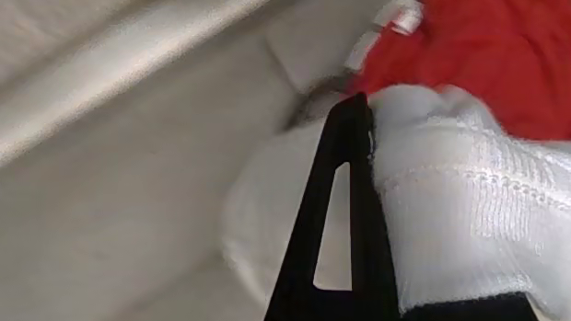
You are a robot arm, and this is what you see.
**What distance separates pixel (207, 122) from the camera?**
Around 0.820 meters.

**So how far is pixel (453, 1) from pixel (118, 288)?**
Around 0.620 meters.

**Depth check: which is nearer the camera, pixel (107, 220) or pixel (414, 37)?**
Pixel (414, 37).

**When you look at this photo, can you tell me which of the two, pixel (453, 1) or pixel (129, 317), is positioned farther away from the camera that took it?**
Pixel (129, 317).

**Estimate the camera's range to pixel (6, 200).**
Around 0.863 meters.

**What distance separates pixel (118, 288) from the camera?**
Around 0.833 meters.

